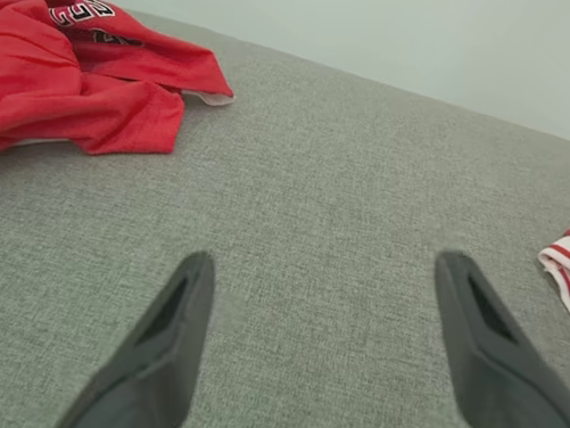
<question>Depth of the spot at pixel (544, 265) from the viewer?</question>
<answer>~0.270 metres.</answer>
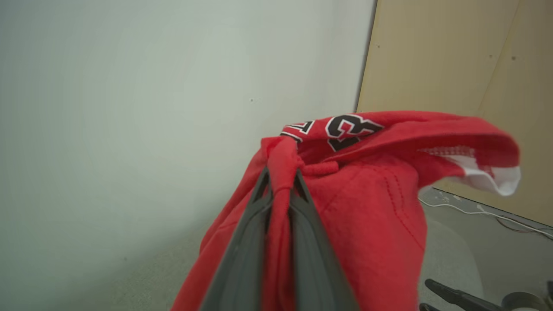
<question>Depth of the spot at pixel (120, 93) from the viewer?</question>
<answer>~0.378 metres.</answer>
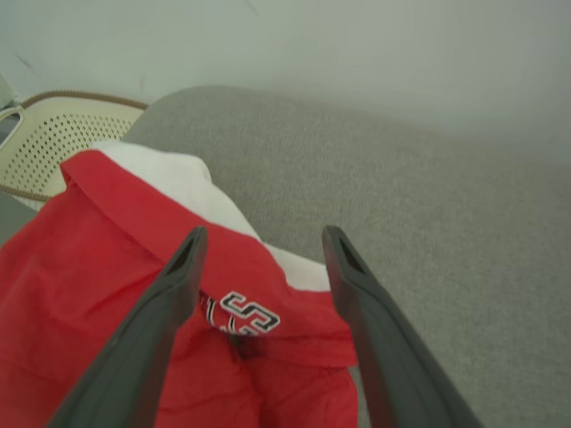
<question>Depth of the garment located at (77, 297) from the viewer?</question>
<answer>~0.138 metres.</answer>
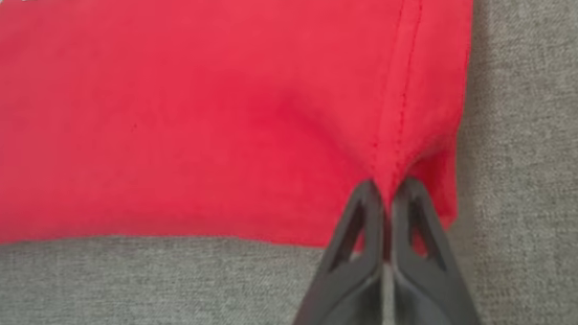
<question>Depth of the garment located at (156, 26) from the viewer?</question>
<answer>~0.175 metres.</answer>
